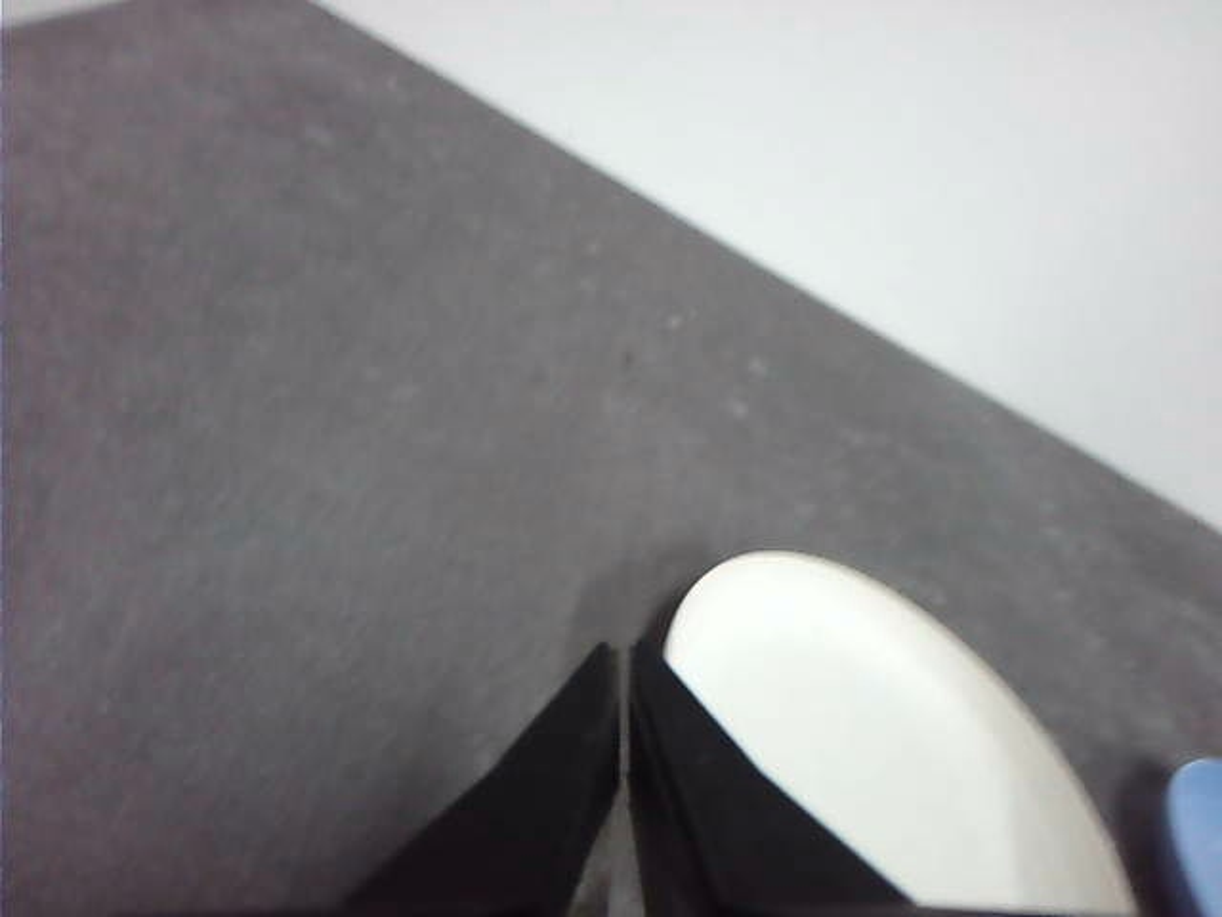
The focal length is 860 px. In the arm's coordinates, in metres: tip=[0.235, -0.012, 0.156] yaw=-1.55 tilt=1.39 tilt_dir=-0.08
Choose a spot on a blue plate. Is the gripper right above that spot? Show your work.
Blue plate: pixel (1196, 822)
Spot straight below the gripper: below the image
Offset right in the image ≈ 0.370 m
Offset up in the image ≈ 0.168 m
Image right, in the arm's axes = (cos(yaw), sin(yaw)) = (cos(-1.55), sin(-1.55)) = (0.021, -1.000)
Image up, in the arm's axes = (-sin(yaw), cos(yaw)) = (1.000, 0.021)
Move = offset right × image right + offset up × image up = 0.370 × (0.021, -1.000) + 0.168 × (1.000, 0.021) = (0.176, -0.366) m
Goal = tip + move = (0.235, -0.012) + (0.176, -0.366) = (0.411, -0.378) m
Distance to move = √(0.176² + (-0.366)²) = 0.406 m
Lined up (within 0.02 m)? 0.406 ≥ 0.02, so no
